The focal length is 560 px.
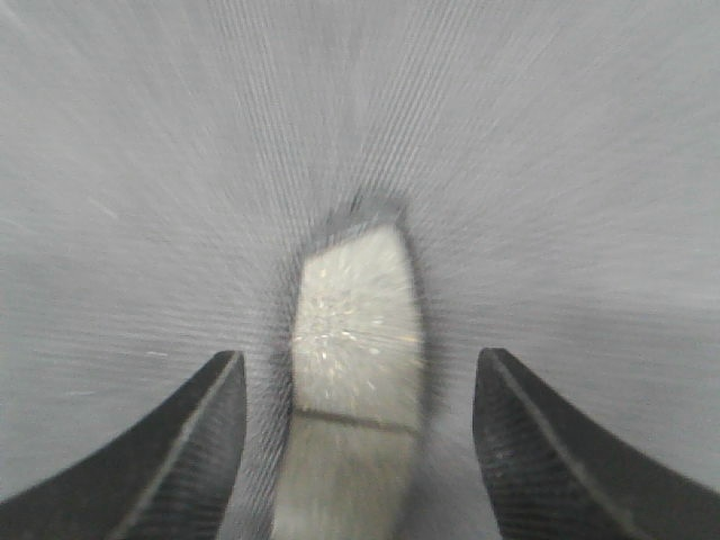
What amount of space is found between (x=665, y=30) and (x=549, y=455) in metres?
0.11

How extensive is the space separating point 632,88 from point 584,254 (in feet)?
0.14

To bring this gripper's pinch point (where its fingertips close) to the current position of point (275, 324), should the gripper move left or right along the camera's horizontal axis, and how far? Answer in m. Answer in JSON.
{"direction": "left", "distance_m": 0.024}

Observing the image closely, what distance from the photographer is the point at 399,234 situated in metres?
0.15

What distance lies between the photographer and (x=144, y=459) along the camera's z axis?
7.5cm

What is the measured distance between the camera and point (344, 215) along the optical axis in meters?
0.15

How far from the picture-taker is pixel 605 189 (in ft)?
0.47

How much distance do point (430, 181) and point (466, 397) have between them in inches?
2.31

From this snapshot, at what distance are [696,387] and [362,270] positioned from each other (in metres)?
0.09

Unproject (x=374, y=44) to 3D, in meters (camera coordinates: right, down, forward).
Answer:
(0.004, -0.054, 0.144)

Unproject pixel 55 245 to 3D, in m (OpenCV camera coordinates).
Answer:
(-0.085, -0.002, 0.158)

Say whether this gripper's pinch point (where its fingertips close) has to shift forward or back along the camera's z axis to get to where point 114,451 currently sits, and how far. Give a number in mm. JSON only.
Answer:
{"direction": "back", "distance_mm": 43}

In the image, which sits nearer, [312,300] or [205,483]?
[205,483]

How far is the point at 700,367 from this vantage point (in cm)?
14.8

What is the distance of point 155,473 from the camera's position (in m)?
0.07

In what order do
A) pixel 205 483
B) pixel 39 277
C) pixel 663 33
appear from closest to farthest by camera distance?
pixel 205 483
pixel 663 33
pixel 39 277

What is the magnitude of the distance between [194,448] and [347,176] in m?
0.08

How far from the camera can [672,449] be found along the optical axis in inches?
5.94

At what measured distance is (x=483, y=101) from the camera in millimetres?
144

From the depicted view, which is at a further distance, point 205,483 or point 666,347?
point 666,347

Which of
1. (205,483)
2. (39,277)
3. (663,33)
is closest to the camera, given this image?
(205,483)

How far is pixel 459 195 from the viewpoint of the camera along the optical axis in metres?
0.15

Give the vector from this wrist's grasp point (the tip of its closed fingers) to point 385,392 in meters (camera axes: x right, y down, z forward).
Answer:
(0.007, 0.007, 0.024)

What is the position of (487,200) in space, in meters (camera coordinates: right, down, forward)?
(0.034, -0.013, 0.146)

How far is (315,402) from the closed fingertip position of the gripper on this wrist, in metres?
0.03

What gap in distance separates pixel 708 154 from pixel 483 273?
63mm
